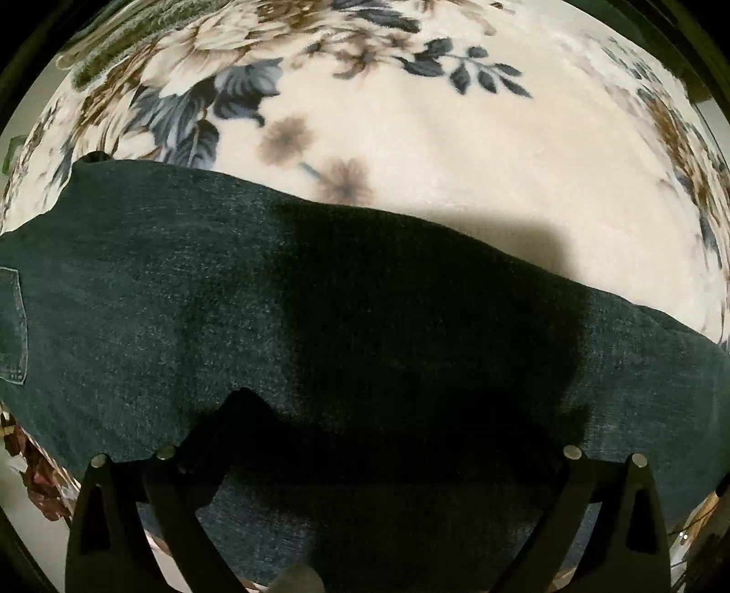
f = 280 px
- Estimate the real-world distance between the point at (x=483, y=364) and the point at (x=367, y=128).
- 9.5 cm
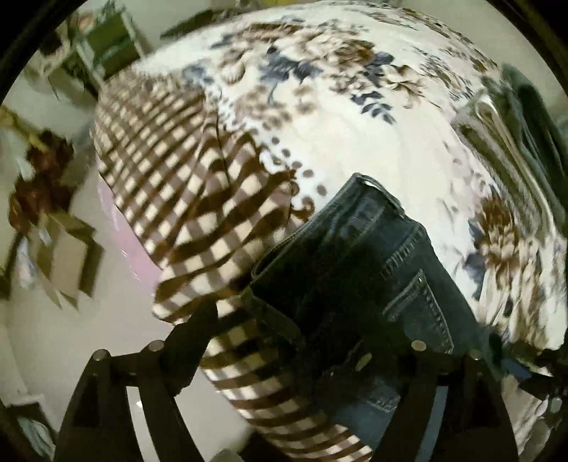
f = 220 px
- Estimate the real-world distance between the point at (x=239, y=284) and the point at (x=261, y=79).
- 25.6 cm
